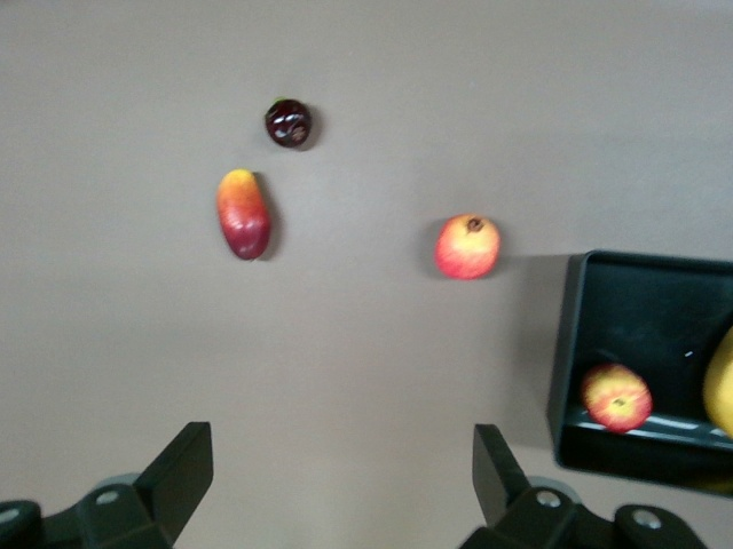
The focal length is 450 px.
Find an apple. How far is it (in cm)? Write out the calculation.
Position in the image: (616, 398)
Opposite edges: (593, 420), (638, 375)
Size in the image = sqrt((638 - 593)^2 + (420 - 375)^2) = 64 px
Actual size ≈ 7.1 cm
Distance = focal length * actual size / size in the image = 450 * 7.1 / 64 = 49.9 cm
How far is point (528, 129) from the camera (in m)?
0.541
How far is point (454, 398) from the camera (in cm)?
60.0
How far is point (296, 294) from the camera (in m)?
0.630
